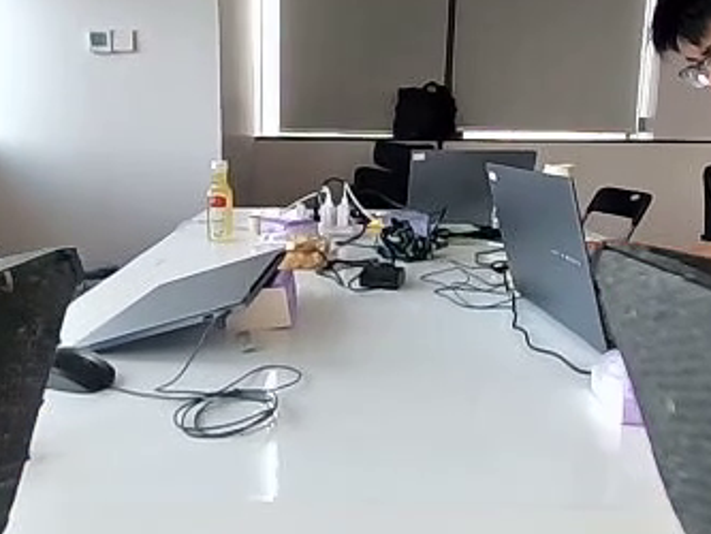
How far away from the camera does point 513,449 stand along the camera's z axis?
0.618 metres

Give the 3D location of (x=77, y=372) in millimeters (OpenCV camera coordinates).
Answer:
(-298, 113, 689)

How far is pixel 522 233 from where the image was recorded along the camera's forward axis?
1005 millimetres

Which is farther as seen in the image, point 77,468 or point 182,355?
point 182,355

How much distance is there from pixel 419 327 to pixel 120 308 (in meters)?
0.446

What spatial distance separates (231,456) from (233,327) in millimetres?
338

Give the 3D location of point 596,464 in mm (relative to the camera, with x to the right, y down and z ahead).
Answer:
(210, 171, 598)

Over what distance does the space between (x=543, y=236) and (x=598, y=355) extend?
0.580ft

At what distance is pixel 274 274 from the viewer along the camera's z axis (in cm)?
94.4

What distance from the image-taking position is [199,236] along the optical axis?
1.561 meters

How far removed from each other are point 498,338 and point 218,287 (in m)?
0.391

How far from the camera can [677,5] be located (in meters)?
0.949

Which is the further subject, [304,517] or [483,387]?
[483,387]

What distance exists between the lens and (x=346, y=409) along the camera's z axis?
26.74 inches

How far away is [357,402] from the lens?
698 millimetres

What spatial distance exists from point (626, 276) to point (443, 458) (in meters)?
0.537

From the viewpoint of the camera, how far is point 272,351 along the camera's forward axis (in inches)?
32.61

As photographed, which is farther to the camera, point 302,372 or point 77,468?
point 302,372

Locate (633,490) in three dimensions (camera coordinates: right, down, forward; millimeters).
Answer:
(225, 180, 561)

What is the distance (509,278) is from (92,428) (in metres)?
0.811

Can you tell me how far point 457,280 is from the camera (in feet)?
3.907
